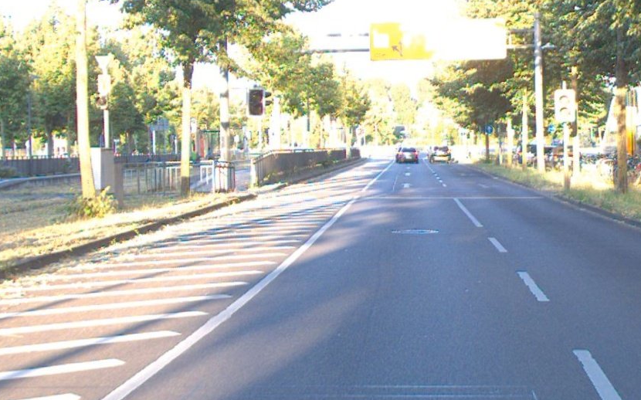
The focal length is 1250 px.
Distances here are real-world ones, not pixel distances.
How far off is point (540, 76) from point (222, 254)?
47.7 meters

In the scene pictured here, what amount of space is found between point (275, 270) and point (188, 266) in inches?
51.8

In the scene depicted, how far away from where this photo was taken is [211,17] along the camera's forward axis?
32.3m

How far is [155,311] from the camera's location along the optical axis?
1185 cm

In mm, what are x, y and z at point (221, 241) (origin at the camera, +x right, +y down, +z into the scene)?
(-1557, 617, 20045)

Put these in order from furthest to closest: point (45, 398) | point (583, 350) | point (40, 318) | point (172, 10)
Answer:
point (172, 10) → point (40, 318) → point (583, 350) → point (45, 398)

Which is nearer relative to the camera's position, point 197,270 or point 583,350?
point 583,350

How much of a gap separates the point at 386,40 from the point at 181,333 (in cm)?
4885

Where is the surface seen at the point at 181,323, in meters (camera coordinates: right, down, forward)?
(-1.17, 1.00, 10.84)

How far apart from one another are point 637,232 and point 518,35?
43514mm

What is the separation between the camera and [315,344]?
9505mm

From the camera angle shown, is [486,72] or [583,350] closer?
[583,350]

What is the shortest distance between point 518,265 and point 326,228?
25.2ft

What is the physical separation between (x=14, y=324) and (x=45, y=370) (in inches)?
93.1

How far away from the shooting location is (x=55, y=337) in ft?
33.5

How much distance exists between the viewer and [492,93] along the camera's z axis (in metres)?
73.5

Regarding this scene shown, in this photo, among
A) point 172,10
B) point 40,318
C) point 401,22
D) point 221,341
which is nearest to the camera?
point 221,341

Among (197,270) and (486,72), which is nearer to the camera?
(197,270)

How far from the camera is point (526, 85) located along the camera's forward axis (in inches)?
2499

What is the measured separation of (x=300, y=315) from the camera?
36.7 ft

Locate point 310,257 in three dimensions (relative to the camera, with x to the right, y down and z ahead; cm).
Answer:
(-12, 74, 1707)

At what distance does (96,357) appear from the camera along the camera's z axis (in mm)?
9245

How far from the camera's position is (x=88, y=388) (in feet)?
26.5
